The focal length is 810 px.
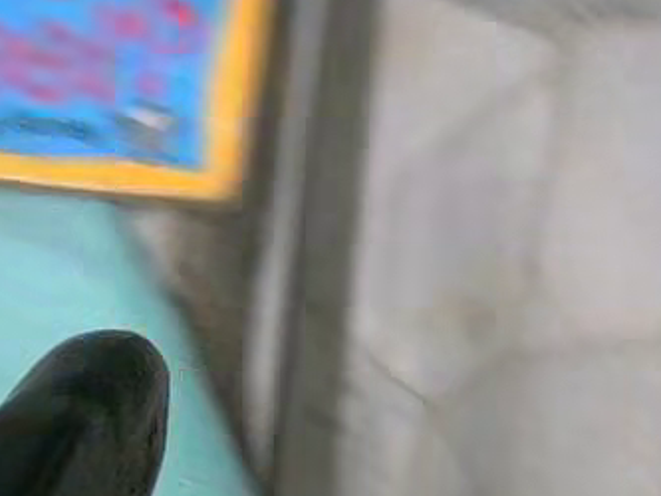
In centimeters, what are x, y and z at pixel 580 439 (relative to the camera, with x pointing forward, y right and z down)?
(67.2, 21.5, 16.4)

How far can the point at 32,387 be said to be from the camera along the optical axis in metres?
0.081

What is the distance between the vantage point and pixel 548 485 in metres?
0.656

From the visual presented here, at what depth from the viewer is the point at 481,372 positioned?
69.0cm

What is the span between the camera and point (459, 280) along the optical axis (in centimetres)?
71.4

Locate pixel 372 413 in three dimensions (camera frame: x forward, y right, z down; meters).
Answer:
(0.643, 0.034, 0.134)

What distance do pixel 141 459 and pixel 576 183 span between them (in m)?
0.708

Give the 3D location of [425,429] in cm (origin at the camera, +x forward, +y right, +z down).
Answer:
(64.8, 7.8, 14.9)

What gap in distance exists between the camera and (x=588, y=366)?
2.250ft

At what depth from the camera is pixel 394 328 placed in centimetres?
69.7

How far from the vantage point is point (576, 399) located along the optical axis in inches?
26.69

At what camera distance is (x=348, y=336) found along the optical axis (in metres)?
0.698

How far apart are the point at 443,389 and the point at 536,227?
6.89 inches

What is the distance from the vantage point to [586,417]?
2.219 ft
